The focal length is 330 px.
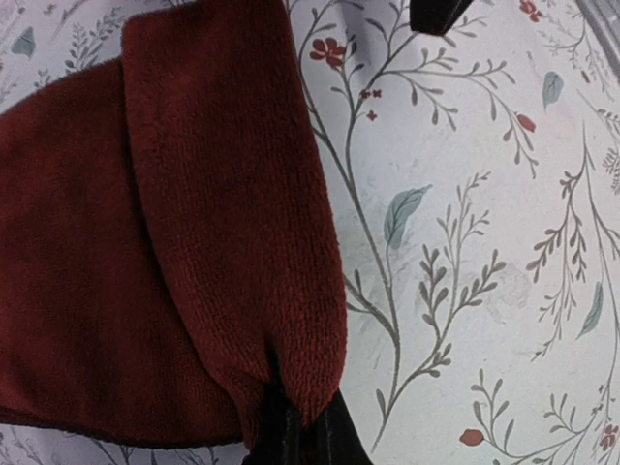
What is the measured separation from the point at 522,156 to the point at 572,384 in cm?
10.3

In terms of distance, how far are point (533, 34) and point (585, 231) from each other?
10.7 cm

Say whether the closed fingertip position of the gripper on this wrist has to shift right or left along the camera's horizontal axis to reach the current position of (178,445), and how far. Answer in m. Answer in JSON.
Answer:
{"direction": "left", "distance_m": 0.044}

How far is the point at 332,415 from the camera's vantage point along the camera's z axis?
0.235 ft

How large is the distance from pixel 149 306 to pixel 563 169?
0.173 metres

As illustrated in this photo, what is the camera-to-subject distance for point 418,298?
107 mm

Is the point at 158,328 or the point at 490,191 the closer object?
the point at 158,328

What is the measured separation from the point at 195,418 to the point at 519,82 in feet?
0.617

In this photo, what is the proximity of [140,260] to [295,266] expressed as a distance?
0.168 ft

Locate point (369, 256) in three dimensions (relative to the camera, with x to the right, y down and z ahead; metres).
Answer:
(0.021, 0.010, 0.109)

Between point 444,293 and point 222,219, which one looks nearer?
point 222,219

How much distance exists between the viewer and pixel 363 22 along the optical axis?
0.125 metres

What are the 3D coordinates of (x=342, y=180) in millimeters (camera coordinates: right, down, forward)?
(12, -16, 113)

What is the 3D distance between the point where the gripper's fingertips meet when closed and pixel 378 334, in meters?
0.031

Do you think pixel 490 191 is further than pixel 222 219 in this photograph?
Yes

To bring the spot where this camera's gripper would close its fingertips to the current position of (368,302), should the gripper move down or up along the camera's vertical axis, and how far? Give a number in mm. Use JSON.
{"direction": "up", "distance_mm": 27}

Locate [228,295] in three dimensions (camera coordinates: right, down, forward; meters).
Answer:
(-0.021, 0.018, 0.085)

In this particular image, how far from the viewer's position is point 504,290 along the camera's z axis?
10.8 cm

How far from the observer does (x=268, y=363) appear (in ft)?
0.267

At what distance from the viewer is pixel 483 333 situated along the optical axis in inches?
4.15

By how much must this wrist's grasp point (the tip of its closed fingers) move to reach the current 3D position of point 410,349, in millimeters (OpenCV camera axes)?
(35, -10, 11)

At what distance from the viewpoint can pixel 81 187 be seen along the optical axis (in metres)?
0.098

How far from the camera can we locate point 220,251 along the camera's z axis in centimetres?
8.7

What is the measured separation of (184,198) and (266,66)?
4.6 cm

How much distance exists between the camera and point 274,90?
0.089 m
